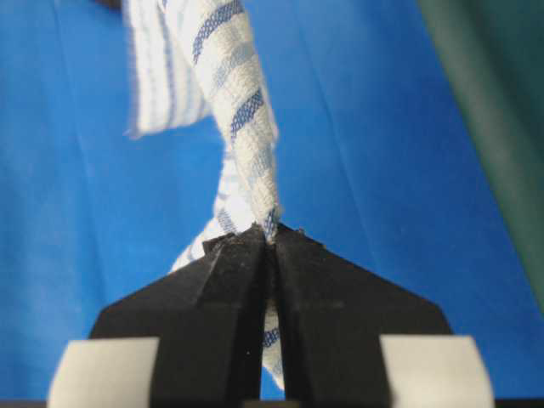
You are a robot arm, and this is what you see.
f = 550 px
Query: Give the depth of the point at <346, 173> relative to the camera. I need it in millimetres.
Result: 617
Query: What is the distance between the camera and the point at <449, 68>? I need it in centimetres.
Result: 66
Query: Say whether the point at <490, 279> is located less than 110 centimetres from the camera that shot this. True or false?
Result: true
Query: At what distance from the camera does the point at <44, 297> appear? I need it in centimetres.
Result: 55
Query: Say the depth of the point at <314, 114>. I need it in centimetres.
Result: 64
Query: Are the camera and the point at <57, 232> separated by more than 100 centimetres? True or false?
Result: false
